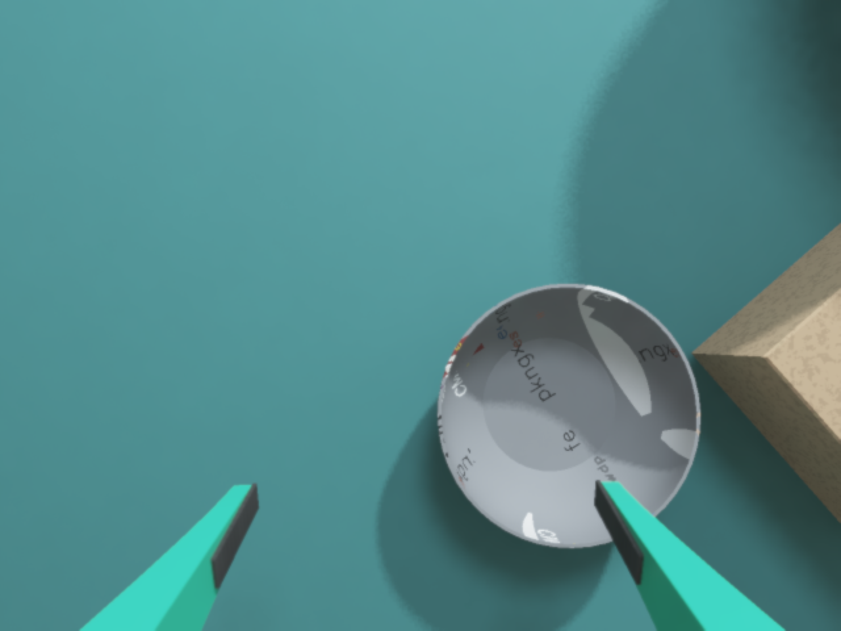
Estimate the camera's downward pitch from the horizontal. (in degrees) 87
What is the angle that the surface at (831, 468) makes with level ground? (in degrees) 90
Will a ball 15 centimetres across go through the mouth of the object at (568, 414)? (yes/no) No.
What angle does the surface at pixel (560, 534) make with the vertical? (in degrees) 9
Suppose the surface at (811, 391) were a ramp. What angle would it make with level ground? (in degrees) 0
